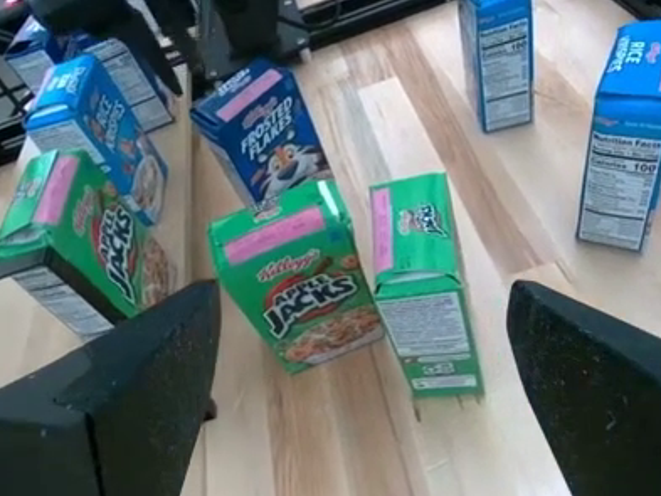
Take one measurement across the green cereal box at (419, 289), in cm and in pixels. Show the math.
Physical size ≈ 4.0 cm
Edge pixels: (375, 297), (461, 282)
Size in pixels = sqrt((461 - 375)^2 + (297 - 282)^2) = 87 px
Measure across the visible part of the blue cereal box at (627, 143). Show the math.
Physical size ≈ 13.9 cm
Edge pixels: (605, 243), (656, 20)
Size in pixels = sqrt((656 - 605)^2 + (243 - 20)^2) = 229 px
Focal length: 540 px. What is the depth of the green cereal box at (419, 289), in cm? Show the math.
Depth = focal length * physical size / size in pixels = 540 * 4.0 / 87 = 24.8 cm
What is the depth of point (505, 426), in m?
0.308
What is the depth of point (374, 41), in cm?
62.0
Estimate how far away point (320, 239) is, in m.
0.290
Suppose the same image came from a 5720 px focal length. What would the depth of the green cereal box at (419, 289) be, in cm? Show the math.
Depth = focal length * physical size / size in pixels = 5720 * 4.0 / 87 = 263.0 cm
